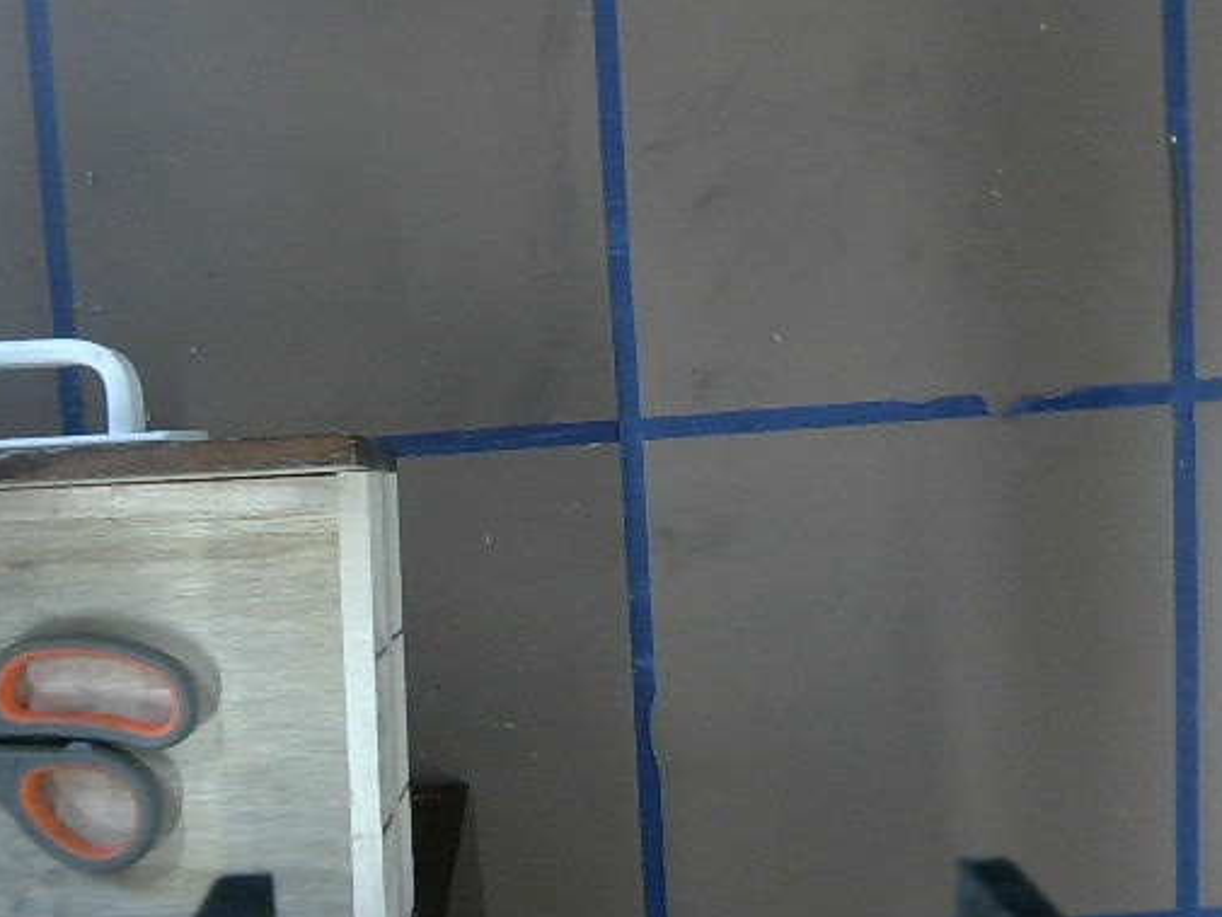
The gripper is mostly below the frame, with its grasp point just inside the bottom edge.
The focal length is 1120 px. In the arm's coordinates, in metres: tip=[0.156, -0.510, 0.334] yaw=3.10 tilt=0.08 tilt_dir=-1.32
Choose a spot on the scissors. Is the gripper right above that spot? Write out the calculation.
Scissors: at (30, 734)
Where the gripper would land: (575, 590)
Offset right in the picture ≈ -0.185 m
Offset up in the picture ≈ -0.030 m
Picture right, in the arm's axes = (cos(yaw), sin(yaw)) = (cos(3.10), sin(3.10)) = (-0.999, 0.042)
Picture up, in the arm's axes = (-sin(yaw), cos(yaw)) = (-0.042, -0.999)
Move = offset right × picture right + offset up × picture up = -0.185 × (-0.999, 0.042) + (-0.030) × (-0.042, -0.999) = (0.186, 0.022) m
New position = tip + move = (0.156, -0.510) + (0.186, 0.022) = (0.342, -0.488) m
Length of the move = √(0.186² + 0.022²) = 0.187 m
Lined up (within 0.02 m)? 0.187 ≥ 0.02, so no
